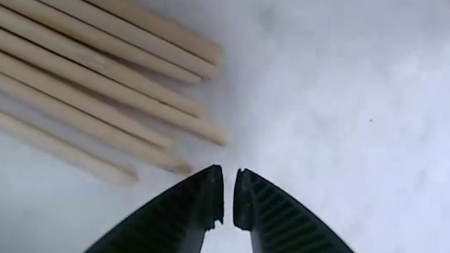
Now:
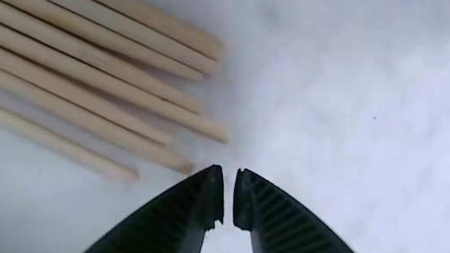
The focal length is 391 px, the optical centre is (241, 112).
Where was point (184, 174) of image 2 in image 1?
[184, 175]
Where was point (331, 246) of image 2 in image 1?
on the gripper
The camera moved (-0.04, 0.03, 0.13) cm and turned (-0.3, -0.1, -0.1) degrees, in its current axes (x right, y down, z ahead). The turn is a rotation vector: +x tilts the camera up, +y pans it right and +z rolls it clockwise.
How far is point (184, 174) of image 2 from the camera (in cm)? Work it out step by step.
Same point in image 1: (184, 175)
Lens distortion: small
Without the rotation = (184, 175) rotated by (0.3, 0.1, 0.1) degrees = (185, 173)
Disparity in x = 185 - 184 = 1 px, too small to triangulate
Depth by eye ≈ 13.9 cm
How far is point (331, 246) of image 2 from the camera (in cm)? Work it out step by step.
Same point in image 1: it moves with the camera, so can't triangulate
Depth by eye ≈ 9.3 cm
